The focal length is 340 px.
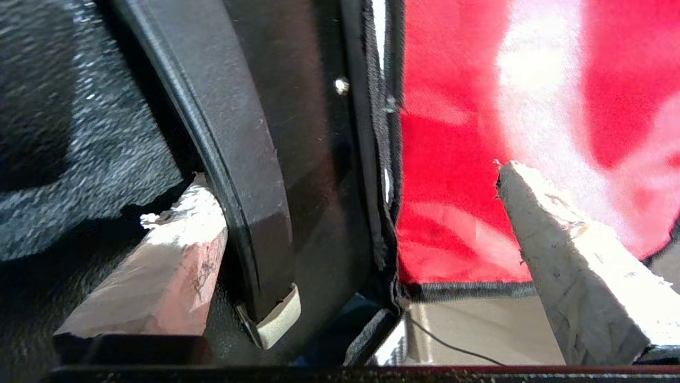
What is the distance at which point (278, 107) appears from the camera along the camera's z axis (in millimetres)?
137

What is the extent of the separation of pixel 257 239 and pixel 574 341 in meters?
0.093

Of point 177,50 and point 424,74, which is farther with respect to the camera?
point 424,74

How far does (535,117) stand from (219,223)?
0.162 meters

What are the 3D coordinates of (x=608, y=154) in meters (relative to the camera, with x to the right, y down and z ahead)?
(0.142, -0.020, 0.178)

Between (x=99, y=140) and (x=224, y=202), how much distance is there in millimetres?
38

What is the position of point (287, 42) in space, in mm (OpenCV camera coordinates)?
(-22, -60, 134)

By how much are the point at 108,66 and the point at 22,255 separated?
55 millimetres

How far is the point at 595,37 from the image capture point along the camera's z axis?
0.153 meters

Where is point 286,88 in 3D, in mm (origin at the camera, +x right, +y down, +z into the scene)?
(-23, -43, 139)

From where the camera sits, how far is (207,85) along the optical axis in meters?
0.090

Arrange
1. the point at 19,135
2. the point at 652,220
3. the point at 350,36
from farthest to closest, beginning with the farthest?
the point at 652,220, the point at 350,36, the point at 19,135

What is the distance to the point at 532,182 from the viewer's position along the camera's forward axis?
101mm

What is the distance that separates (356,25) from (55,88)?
117 millimetres

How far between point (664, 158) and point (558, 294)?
0.153 m

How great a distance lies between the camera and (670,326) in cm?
6.2

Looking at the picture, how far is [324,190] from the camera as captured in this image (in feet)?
0.565

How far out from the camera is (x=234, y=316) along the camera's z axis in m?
0.145

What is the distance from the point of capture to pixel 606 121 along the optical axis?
0.558 ft

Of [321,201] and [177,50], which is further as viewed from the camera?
[321,201]

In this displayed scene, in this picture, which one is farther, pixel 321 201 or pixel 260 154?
pixel 321 201

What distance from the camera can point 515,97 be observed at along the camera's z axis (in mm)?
170

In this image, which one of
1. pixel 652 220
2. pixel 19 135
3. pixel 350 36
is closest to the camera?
pixel 19 135
